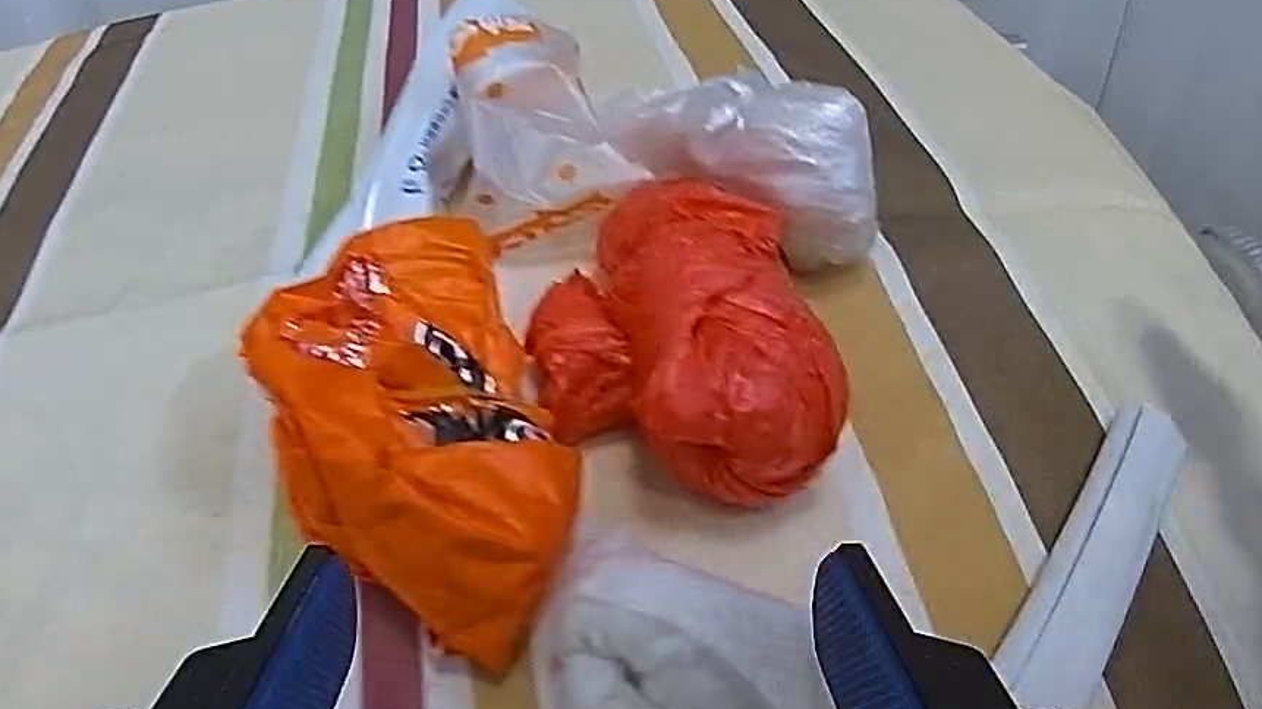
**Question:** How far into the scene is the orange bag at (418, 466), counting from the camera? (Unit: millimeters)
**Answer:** roughly 151 mm

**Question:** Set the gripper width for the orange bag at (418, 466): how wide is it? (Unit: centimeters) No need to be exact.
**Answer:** roughly 5 cm

